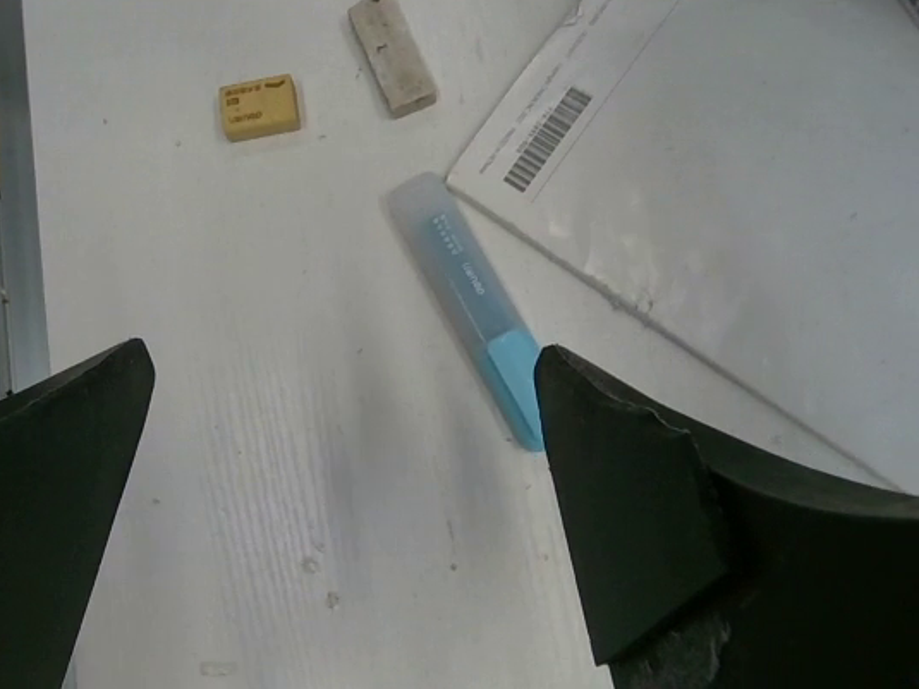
Tell me if the blue highlighter pen is further right than the fingers.
=> Yes
